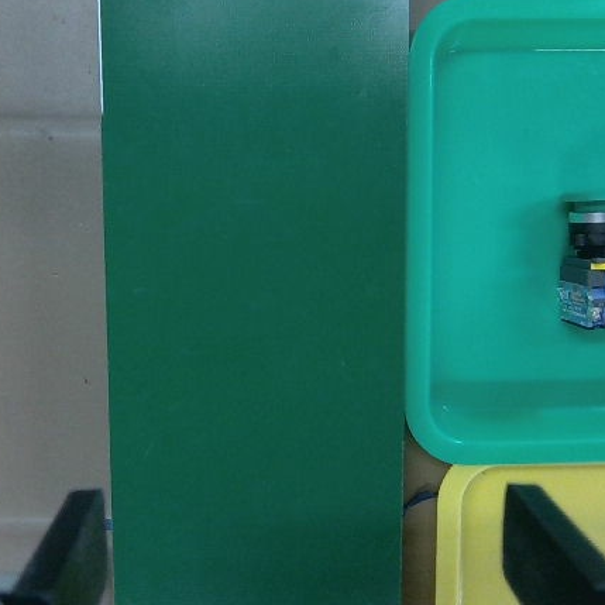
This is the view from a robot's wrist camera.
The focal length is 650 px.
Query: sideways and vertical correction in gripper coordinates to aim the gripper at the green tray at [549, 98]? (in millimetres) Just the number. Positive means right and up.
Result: [163, 137]
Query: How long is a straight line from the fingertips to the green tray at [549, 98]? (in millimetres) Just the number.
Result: 321
